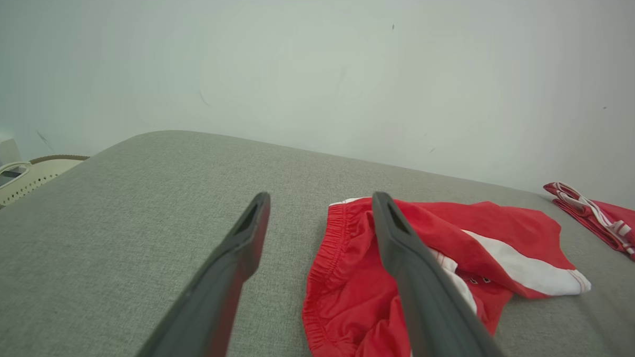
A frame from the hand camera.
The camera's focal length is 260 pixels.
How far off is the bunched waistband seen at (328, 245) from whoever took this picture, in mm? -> ~209 millimeters
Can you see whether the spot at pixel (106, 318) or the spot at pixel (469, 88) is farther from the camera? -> The spot at pixel (469, 88)
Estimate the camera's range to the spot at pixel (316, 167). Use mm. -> ~394 millimeters
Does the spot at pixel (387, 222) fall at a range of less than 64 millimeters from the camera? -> No
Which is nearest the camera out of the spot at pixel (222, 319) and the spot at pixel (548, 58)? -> The spot at pixel (222, 319)
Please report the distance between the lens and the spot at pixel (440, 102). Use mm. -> ~572 millimeters
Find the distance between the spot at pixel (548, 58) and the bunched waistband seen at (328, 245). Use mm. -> ~654 millimeters
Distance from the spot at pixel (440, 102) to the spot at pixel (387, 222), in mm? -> ~578 millimeters
